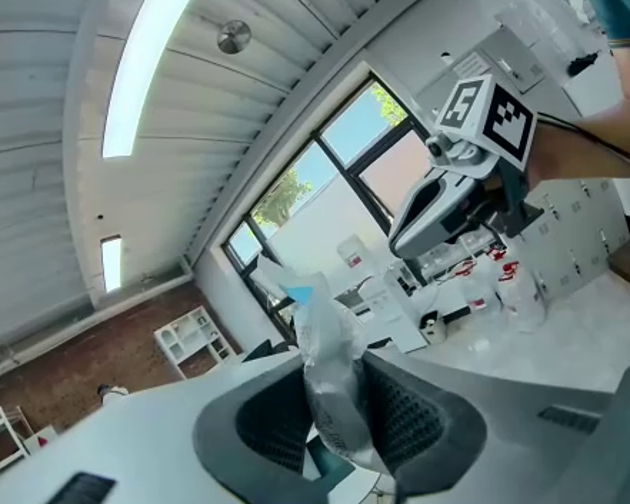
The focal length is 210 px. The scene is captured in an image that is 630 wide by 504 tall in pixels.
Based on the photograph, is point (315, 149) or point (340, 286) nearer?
point (315, 149)

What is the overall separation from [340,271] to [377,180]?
4.691 ft

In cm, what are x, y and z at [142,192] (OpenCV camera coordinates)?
(-198.8, -66.4, 209.4)

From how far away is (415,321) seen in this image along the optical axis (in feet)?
7.029

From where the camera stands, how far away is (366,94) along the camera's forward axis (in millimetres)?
2242

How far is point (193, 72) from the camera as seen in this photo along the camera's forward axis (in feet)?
4.325

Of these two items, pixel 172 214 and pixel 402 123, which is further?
pixel 172 214

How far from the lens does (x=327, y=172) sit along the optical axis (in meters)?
2.805

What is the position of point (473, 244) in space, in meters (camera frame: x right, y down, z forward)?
(1.775, -0.071, 2.059)

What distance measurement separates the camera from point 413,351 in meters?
2.164

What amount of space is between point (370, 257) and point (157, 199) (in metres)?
2.690

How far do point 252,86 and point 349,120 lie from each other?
125.2 cm

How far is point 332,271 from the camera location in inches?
129.40

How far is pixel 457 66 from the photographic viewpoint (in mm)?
1128

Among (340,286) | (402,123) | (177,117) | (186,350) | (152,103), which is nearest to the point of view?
(152,103)

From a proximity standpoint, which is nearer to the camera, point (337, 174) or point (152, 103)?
point (152, 103)

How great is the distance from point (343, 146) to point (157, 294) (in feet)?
14.927

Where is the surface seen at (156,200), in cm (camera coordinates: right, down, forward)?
(-201.4, -63.0, 239.5)

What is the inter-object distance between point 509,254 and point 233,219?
380.7 centimetres

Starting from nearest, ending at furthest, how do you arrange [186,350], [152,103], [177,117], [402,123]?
[152,103] < [177,117] < [402,123] < [186,350]

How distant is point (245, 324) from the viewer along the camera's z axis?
4297 mm

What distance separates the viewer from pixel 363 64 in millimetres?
1858

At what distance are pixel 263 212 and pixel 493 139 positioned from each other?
3658mm
